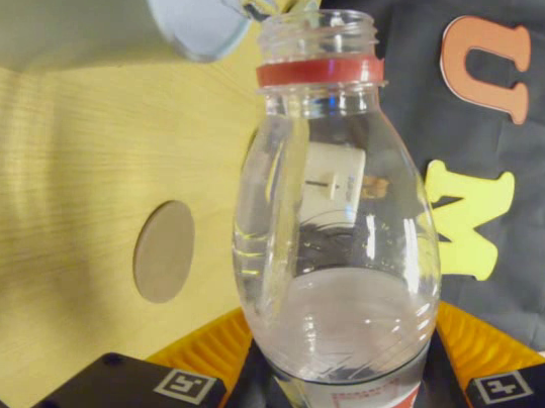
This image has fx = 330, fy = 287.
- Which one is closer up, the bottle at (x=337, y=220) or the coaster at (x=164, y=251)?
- the bottle
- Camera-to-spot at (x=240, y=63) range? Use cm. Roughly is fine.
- 45 centimetres
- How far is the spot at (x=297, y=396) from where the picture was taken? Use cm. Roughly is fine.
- 11 centimetres
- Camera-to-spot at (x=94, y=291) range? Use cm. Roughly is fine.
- 26 centimetres
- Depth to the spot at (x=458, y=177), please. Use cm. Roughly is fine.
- 76 centimetres
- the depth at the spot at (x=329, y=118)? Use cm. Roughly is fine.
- 8 centimetres
